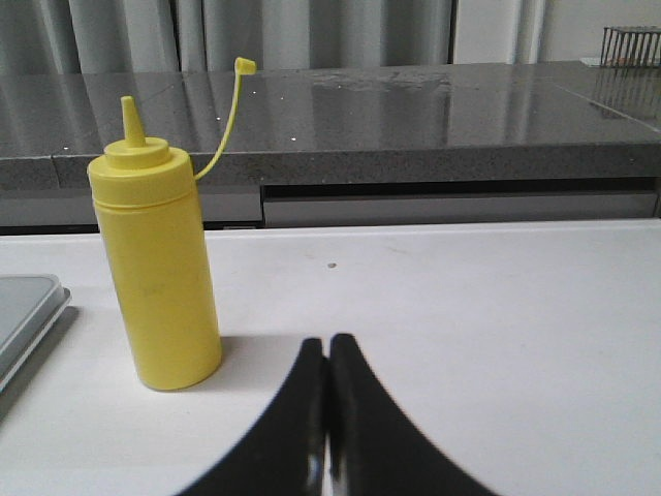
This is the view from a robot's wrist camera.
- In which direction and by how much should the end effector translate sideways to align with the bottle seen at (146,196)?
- 111 mm to the left
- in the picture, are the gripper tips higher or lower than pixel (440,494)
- higher
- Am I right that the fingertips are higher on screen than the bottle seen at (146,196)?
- no
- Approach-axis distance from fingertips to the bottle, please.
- 192 mm
